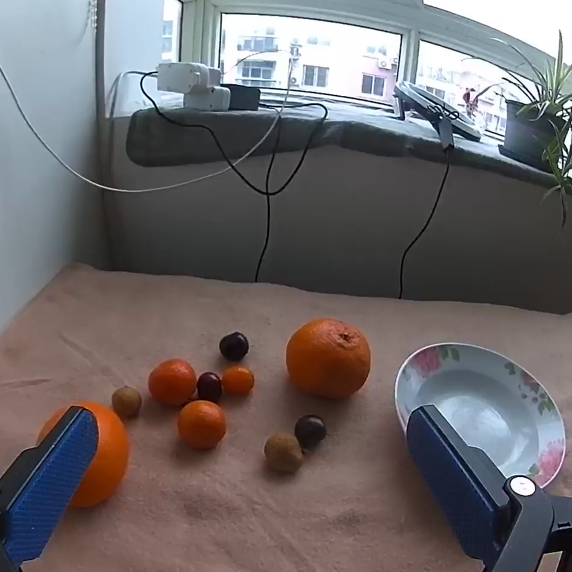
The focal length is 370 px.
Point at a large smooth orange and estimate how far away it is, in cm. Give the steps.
Position in the image: (328, 353)
Endpoints: (287, 347), (369, 368)
Size in pixels = √((369 − 287)² + (368 − 347)²) = 85 px
Actual size ≈ 7.3 cm
Distance from the camera = focal length × actual size / size in pixels = 370 × 7.3 / 85 = 31.8 cm
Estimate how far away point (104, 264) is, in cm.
60.7
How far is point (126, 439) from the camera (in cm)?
23.7
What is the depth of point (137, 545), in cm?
19.3
